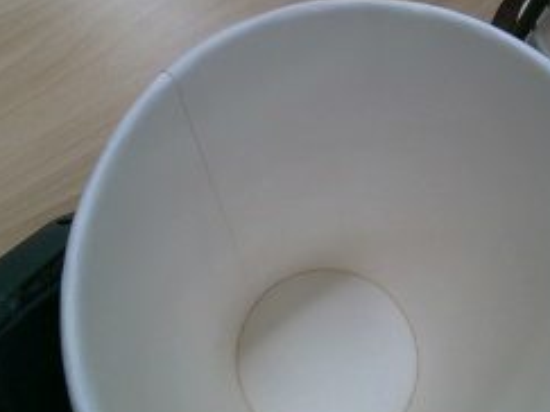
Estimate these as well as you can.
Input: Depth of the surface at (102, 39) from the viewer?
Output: The surface at (102, 39) sits about 0.228m away.
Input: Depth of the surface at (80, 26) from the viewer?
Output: The surface at (80, 26) sits about 0.232m away.
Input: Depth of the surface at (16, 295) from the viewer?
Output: The surface at (16, 295) sits about 0.065m away.
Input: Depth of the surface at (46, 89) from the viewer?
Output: The surface at (46, 89) sits about 0.216m away.
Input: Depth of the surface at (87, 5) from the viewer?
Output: The surface at (87, 5) sits about 0.237m away.
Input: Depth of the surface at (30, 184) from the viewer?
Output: The surface at (30, 184) sits about 0.196m away.
